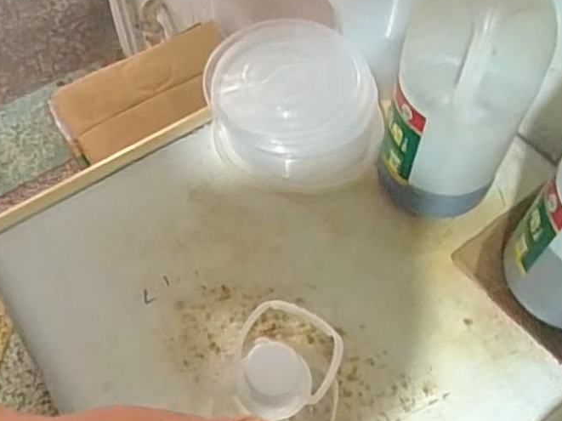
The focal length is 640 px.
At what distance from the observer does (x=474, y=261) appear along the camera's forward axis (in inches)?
24.52

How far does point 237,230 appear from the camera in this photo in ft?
2.092

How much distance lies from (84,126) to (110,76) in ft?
0.350

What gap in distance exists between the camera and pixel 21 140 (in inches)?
77.31

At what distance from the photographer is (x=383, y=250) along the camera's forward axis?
629mm

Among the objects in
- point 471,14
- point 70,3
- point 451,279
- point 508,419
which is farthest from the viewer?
point 70,3

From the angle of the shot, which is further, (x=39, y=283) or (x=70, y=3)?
(x=70, y=3)

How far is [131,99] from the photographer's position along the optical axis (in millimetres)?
1171

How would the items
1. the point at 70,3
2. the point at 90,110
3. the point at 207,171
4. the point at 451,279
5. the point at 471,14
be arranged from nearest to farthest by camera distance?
the point at 471,14, the point at 451,279, the point at 207,171, the point at 90,110, the point at 70,3

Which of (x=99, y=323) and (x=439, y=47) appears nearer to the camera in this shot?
(x=439, y=47)

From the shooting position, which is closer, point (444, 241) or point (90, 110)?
point (444, 241)

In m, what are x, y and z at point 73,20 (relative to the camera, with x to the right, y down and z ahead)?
(-0.781, -0.714, 2.367)

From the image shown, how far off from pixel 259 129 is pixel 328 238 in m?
0.127

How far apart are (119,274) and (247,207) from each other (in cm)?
14.3

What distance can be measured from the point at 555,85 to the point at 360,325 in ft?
1.037

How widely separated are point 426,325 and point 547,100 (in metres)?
0.270

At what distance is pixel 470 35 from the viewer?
47.2 centimetres

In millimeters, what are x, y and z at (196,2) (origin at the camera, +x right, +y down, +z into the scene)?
(-200, -492, 1500)

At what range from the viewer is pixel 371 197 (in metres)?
0.652

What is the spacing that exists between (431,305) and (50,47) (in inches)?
81.52

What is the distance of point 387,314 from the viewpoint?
59.9cm

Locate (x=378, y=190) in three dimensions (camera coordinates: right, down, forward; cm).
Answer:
(9.9, -2.0, 65.3)

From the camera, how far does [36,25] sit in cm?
247.5
